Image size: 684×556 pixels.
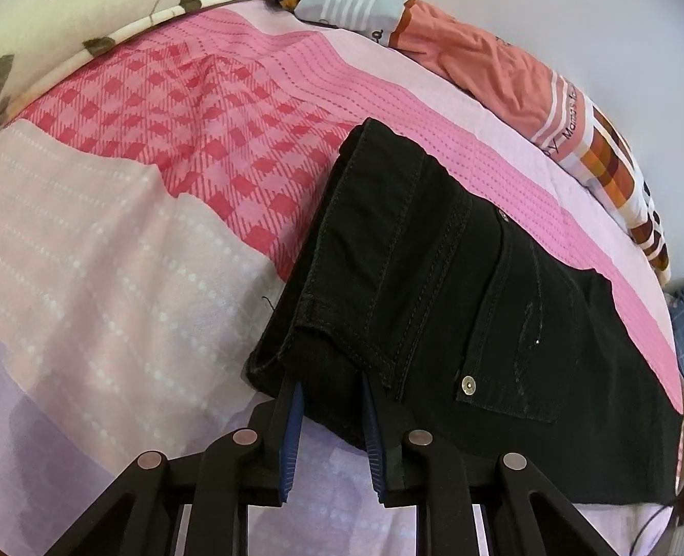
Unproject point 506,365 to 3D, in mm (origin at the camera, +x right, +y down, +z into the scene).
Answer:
(93, 48, 156)

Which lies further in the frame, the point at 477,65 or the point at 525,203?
the point at 477,65

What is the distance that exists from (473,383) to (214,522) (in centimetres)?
13.5

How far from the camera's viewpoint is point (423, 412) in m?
0.130

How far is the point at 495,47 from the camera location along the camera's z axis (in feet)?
1.194

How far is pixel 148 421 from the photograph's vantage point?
0.101 m

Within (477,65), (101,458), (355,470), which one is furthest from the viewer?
(477,65)

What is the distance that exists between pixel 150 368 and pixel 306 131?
0.182 meters

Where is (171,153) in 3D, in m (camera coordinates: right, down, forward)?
(-0.102, -0.077, 0.161)

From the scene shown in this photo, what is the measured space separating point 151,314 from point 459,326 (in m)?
0.143

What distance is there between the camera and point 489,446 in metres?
0.138

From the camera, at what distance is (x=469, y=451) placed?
0.436 feet

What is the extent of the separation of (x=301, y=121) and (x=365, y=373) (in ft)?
0.630

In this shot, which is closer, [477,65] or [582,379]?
[582,379]

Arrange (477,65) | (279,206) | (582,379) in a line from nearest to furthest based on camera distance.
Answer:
1. (279,206)
2. (582,379)
3. (477,65)

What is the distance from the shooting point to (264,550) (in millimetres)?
93

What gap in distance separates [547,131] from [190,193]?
1.734 ft

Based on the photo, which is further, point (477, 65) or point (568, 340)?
point (477, 65)

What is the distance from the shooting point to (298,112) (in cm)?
22.9

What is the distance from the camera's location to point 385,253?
14.0 centimetres

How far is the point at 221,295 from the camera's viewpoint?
0.129 meters

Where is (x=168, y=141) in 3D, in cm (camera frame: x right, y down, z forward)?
(-10.9, -8.8, 16.6)

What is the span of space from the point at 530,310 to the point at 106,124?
315 mm
